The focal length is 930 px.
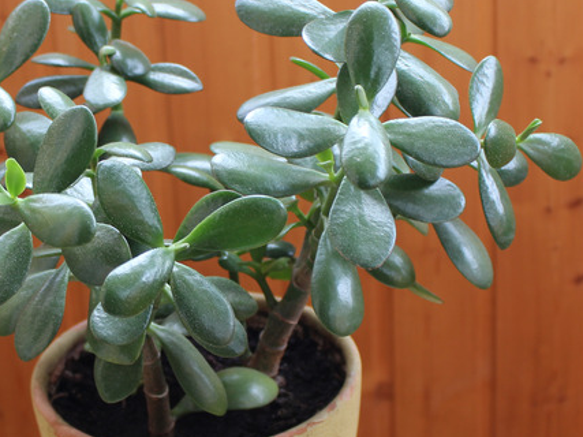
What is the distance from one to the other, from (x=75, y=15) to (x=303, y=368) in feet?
1.29

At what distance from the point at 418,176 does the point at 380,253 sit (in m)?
0.11

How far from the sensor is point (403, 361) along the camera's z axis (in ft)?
5.79

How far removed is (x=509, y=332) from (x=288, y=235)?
17.3 inches

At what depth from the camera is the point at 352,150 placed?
1.83 feet

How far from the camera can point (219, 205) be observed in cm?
68

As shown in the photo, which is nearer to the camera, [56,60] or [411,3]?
[411,3]

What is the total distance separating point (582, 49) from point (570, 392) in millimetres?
644

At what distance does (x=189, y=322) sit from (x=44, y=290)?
13 cm

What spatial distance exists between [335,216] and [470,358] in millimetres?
1241

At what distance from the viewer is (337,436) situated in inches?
30.0

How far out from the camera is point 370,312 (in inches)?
67.8

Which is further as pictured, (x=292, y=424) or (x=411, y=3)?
(x=292, y=424)

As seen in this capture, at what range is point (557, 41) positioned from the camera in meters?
1.53

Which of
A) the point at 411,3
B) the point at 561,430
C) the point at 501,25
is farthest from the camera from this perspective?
the point at 561,430

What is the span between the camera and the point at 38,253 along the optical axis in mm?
714

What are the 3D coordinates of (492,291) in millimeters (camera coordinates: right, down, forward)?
(358, 130, 1700)

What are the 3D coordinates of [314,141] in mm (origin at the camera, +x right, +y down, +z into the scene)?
(15, -49, 591)

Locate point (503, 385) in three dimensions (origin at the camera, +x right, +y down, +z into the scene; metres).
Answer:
(0.39, 0.31, 1.78)

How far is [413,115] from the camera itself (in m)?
0.68

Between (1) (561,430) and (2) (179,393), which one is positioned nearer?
(2) (179,393)

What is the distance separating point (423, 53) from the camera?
1511 millimetres

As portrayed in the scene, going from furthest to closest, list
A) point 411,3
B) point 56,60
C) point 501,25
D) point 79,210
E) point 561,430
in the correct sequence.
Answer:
1. point 561,430
2. point 501,25
3. point 56,60
4. point 411,3
5. point 79,210
